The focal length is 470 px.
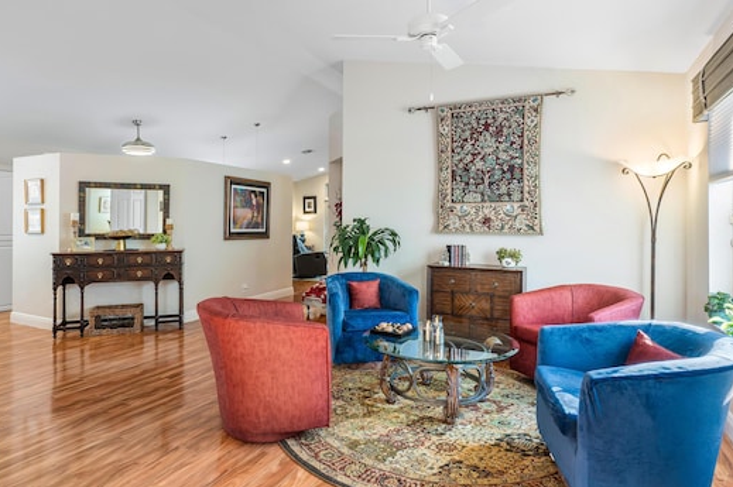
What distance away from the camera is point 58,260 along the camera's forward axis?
205 inches

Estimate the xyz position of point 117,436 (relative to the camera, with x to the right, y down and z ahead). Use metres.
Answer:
(-1.50, 1.17, 2.79)

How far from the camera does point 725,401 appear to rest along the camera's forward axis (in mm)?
1939

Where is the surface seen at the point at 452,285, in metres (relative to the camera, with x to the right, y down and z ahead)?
(0.87, 0.43, 4.83)

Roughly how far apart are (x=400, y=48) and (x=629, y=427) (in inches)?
160

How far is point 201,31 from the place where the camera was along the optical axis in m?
4.58

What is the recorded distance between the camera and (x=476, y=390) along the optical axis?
129 inches

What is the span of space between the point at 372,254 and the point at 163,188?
10.0ft

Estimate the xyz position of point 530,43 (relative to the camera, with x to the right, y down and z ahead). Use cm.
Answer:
(146, -180, 421)

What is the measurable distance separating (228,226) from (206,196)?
579 millimetres

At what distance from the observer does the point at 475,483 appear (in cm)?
235

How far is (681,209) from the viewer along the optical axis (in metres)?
4.51

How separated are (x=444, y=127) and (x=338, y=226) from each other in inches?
65.1

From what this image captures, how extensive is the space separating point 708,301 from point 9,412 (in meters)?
5.06

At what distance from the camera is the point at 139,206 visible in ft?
19.6

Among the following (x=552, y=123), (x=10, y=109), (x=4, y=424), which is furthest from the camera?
(x=10, y=109)

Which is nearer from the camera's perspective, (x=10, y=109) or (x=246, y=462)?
(x=246, y=462)

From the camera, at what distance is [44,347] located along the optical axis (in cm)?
478

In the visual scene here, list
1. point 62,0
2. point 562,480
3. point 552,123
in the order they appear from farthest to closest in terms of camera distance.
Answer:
point 552,123, point 62,0, point 562,480

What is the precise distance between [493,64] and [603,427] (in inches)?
159

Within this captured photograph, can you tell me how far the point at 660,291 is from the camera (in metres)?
4.60

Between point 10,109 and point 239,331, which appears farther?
point 10,109
